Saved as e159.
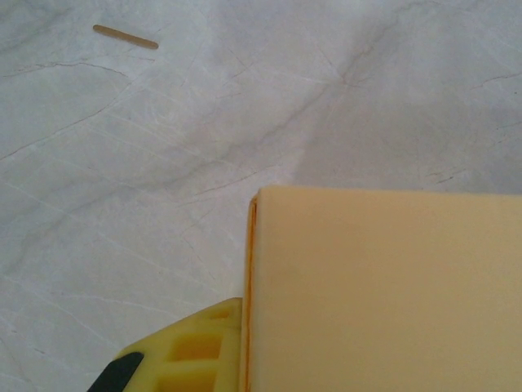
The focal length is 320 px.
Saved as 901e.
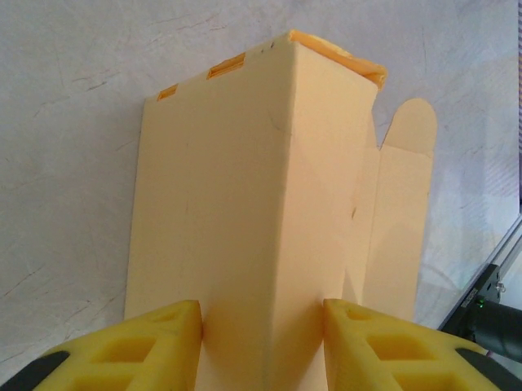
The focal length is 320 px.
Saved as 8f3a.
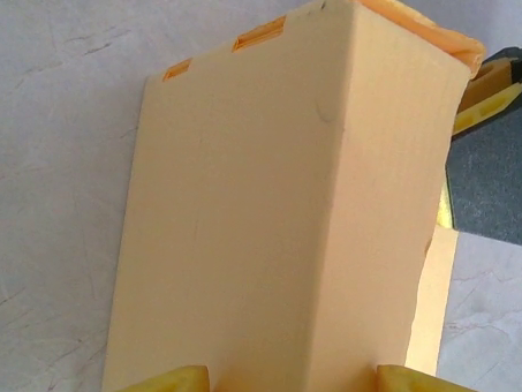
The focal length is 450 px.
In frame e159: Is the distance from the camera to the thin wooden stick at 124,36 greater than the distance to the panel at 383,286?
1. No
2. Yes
2
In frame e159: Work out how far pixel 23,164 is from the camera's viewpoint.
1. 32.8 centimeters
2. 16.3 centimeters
2
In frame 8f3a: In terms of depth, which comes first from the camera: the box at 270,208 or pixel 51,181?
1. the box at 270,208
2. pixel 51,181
1
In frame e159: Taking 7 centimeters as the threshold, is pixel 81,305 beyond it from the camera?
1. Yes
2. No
1
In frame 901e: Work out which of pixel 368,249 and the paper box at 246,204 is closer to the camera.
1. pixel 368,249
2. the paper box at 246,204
2
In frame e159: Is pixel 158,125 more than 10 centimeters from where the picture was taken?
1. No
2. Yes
2
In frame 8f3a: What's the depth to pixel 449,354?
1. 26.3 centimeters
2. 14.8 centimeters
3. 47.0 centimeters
1
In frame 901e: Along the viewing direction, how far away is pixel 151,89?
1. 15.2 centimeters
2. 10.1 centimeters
1
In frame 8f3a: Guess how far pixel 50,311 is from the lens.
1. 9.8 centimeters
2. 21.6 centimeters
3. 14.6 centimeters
3
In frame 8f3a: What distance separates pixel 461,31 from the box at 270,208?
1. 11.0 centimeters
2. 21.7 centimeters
2
